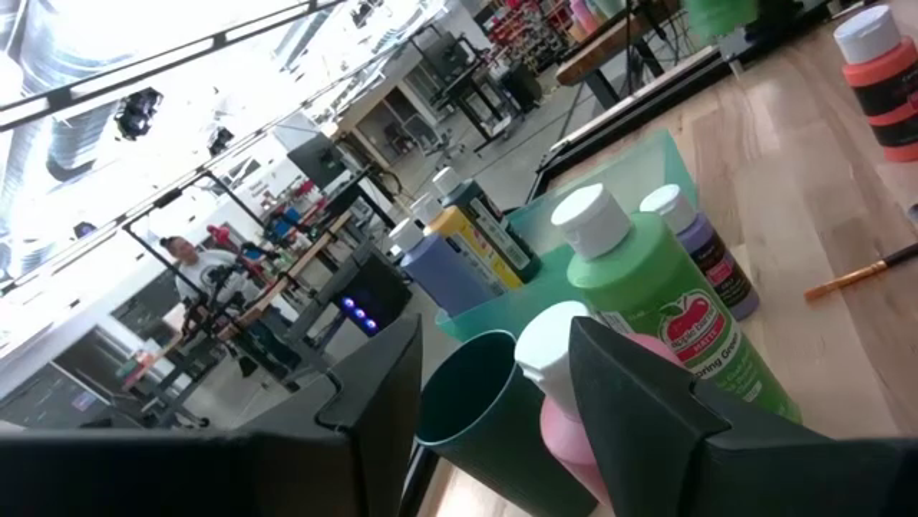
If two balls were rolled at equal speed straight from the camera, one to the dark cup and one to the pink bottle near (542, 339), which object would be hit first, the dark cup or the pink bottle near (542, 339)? The pink bottle.
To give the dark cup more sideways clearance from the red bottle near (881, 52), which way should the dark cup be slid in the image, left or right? Left.
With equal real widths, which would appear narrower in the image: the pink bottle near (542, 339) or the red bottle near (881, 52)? The red bottle.
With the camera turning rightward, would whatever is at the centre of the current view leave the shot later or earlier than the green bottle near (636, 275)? Earlier.
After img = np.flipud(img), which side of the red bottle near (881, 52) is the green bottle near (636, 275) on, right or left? Left.
